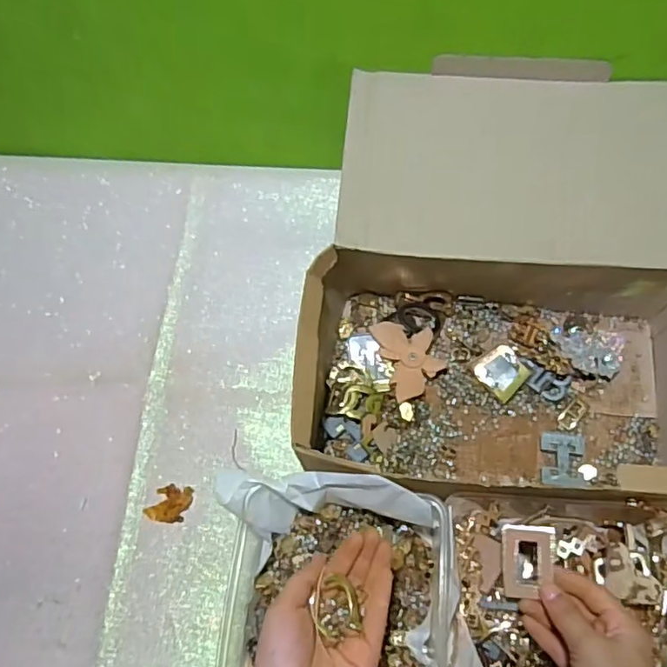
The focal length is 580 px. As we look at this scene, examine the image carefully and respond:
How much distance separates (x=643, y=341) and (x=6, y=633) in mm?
634

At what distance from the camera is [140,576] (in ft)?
1.648

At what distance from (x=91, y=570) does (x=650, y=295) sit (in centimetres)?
56.0

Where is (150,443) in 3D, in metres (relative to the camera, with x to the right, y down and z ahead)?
(-0.170, 0.106, 0.556)

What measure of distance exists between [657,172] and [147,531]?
550mm

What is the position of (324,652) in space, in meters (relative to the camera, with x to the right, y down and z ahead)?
(-0.005, 0.208, 0.360)

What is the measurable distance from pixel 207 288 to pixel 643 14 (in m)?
0.466

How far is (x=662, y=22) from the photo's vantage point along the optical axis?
0.473 metres

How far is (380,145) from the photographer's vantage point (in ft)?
1.769

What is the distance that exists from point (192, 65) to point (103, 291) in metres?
0.242

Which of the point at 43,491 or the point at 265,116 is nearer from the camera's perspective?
the point at 43,491

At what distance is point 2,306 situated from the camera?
63.3cm

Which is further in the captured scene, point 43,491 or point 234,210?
point 234,210

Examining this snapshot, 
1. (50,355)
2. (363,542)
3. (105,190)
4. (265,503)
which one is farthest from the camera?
(105,190)

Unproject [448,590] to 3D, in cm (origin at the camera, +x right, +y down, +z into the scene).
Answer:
(8.7, 19.5, 41.2)

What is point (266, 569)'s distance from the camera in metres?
0.458

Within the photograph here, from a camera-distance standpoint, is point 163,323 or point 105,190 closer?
point 163,323

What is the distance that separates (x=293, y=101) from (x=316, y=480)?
1.274ft

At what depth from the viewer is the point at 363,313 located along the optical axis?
1.943ft

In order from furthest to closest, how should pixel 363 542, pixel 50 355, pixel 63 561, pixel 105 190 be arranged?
1. pixel 105 190
2. pixel 50 355
3. pixel 63 561
4. pixel 363 542

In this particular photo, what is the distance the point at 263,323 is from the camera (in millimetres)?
603

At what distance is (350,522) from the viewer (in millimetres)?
463

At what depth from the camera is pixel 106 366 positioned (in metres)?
0.599
